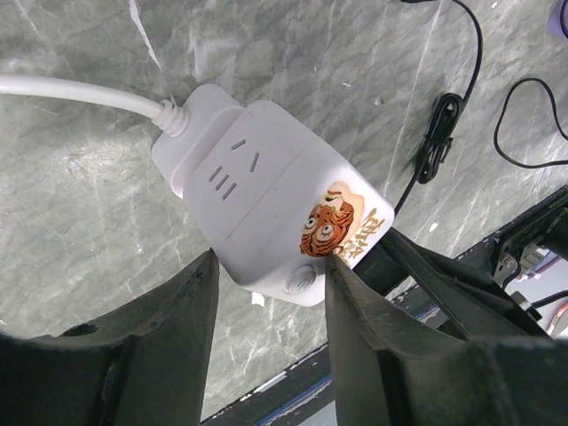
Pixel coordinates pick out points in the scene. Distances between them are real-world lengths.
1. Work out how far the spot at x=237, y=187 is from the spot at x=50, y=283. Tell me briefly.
roughly 127 millimeters
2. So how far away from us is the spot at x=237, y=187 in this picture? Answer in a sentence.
That's 137 millimeters.
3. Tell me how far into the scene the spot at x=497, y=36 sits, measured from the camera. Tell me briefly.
About 257 millimeters from the camera.
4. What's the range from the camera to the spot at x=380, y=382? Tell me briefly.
Around 59 millimeters.
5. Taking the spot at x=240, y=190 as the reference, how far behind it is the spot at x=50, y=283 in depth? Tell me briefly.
Looks like 59 millimeters.
